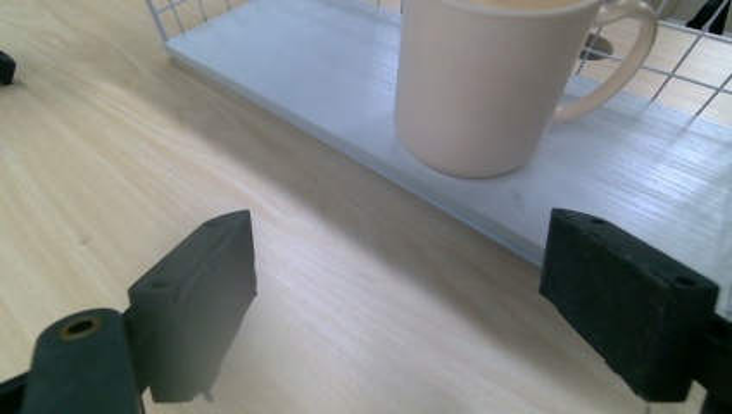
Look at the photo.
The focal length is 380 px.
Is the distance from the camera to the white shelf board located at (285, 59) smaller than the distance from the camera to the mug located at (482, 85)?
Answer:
No.
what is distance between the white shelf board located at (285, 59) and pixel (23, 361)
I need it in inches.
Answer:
9.3 inches.
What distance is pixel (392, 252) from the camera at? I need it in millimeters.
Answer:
196 millimeters.
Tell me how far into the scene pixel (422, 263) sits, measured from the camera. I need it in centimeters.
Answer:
19.2 centimeters.
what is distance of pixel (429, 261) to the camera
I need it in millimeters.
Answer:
193 millimeters.
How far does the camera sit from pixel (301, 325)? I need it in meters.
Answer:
0.174 meters.
